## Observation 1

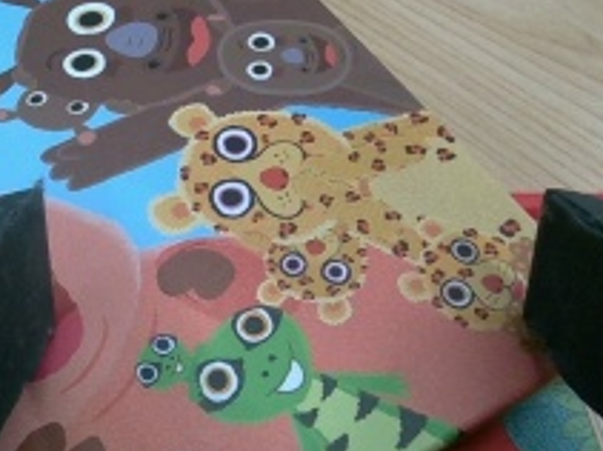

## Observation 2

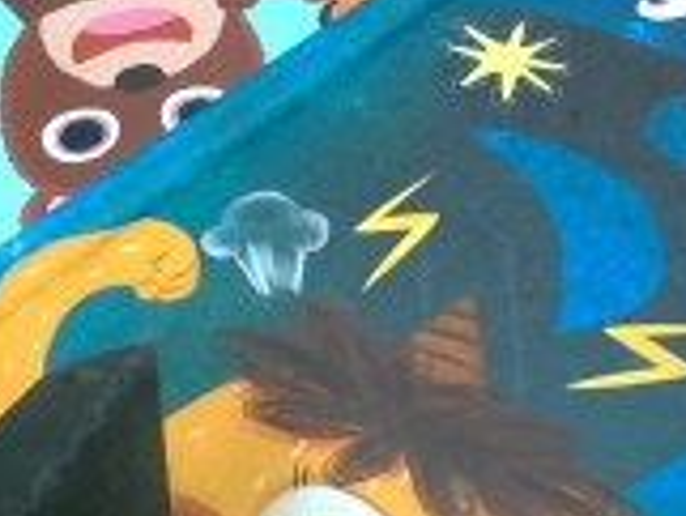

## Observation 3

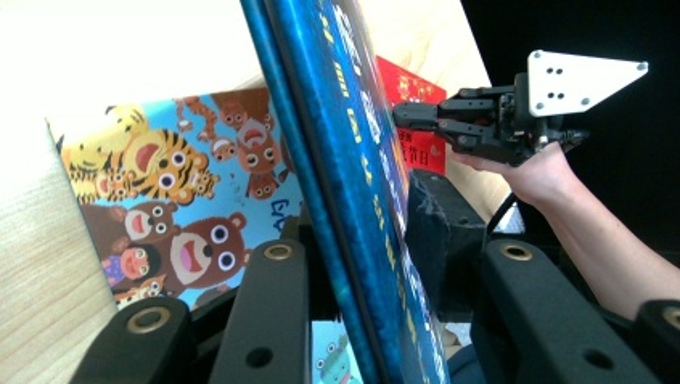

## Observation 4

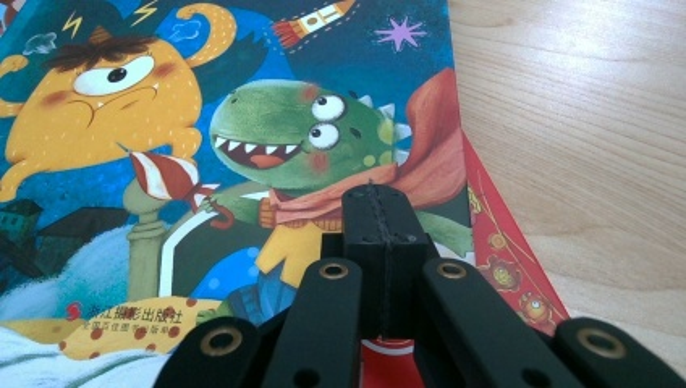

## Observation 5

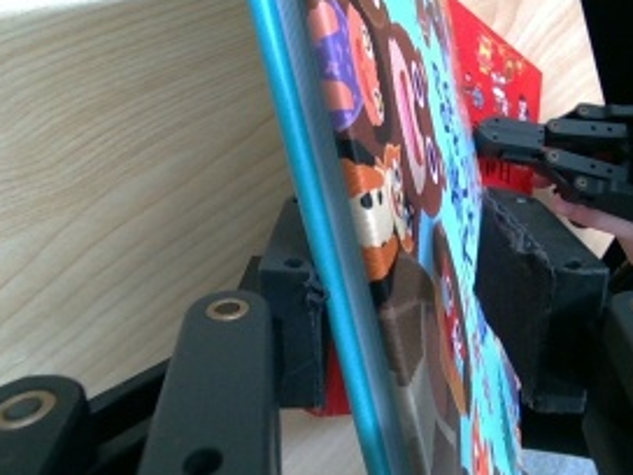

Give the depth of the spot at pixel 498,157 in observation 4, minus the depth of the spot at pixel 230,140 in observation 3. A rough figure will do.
-9 cm
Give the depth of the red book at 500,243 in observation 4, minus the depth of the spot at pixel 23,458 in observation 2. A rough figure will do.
6 cm
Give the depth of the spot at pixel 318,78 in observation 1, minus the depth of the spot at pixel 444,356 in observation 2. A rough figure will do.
2 cm
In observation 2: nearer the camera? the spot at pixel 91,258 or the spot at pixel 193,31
the spot at pixel 91,258
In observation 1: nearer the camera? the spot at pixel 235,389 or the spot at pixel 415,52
the spot at pixel 235,389
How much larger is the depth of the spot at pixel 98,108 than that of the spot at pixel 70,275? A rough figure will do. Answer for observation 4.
about 3 cm
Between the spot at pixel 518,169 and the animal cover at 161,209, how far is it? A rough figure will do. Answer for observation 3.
about 30 cm
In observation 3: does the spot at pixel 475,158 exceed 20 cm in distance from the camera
yes
